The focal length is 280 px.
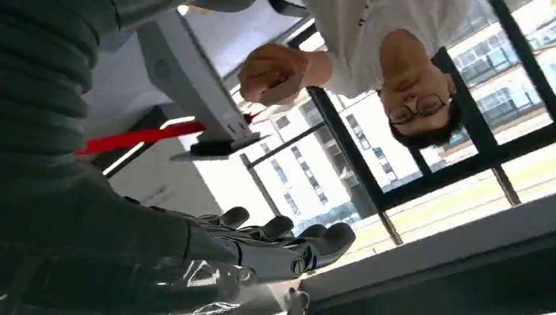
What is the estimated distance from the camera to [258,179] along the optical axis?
4.203 m

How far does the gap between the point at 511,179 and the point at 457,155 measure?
577 mm

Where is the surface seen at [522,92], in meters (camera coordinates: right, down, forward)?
(2.401, -0.657, 2.758)

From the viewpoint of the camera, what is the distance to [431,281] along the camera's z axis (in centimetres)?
297.3

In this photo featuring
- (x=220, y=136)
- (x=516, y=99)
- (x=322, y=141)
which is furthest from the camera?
(x=322, y=141)

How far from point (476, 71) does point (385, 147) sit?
1.190 metres

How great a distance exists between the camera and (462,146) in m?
3.012

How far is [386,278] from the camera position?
10.717 ft

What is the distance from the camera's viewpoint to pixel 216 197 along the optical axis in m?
3.271

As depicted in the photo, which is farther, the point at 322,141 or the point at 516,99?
the point at 322,141

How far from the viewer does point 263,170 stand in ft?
13.844

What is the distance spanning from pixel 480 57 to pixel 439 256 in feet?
6.879

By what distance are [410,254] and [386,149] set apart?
1.203 meters

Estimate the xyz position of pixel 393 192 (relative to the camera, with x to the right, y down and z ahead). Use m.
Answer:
(1.371, 0.393, 3.372)

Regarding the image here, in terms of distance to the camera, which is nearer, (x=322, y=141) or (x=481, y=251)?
(x=481, y=251)

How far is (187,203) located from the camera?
11.115ft

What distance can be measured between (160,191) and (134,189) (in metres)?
0.422

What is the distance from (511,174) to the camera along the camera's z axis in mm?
2930

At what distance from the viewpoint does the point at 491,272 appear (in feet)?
8.847

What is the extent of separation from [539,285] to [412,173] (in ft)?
4.756

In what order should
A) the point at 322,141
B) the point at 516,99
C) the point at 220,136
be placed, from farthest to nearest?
1. the point at 322,141
2. the point at 516,99
3. the point at 220,136

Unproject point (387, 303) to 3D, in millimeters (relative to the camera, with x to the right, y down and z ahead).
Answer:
(1236, 1639, 3206)

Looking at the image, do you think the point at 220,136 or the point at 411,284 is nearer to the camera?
the point at 220,136
